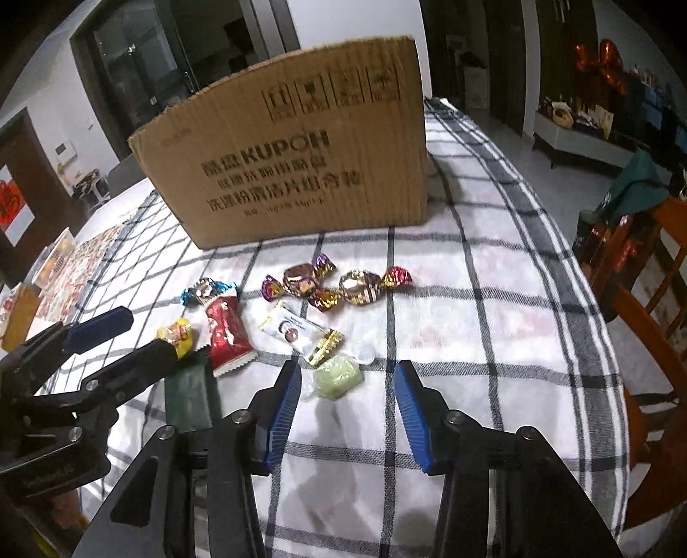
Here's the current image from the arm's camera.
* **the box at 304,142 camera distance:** 15.4 centimetres
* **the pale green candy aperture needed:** 2.9 centimetres
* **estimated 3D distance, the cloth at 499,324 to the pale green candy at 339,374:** 10.4 centimetres
